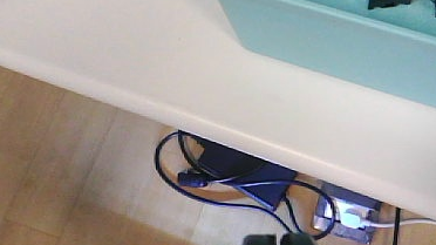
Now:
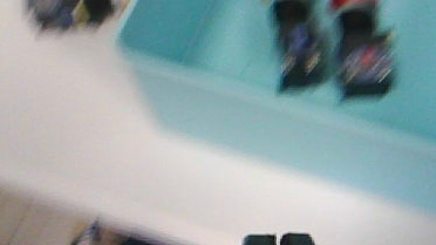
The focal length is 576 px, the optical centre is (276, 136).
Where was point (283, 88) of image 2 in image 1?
[371, 6]
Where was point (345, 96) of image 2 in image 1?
out of view
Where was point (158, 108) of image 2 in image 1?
[242, 33]
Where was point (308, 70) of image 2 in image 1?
out of view
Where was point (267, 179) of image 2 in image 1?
[353, 104]
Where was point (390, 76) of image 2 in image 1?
out of view
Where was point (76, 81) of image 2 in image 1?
[159, 1]
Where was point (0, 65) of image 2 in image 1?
out of view
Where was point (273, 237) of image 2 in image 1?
on the gripper
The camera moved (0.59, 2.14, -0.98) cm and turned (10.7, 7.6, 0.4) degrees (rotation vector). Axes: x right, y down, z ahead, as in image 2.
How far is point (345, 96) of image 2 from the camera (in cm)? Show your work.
Match in image 1: out of view, so can't triangulate
Estimated depth ≈ 42.4 cm
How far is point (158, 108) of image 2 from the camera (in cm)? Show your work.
Match in image 1: (242, 33)
Lens distortion: small
Without the rotation = (242, 33) rotated by (-10.7, -7.6, -0.4) degrees = (165, 142)
Shift in y = 142 - 108 = 34 px
Pixels from centre = 142 - 136 = 6 px
Depth = (focal length * move down - pixels from centre * move ahead) / shift = (576 * 2.14 - 6 * (-0.98)) / 34 = (1232.64 - (-5.88)) / 34 = 1238.52 / 34 = 36.4 cm
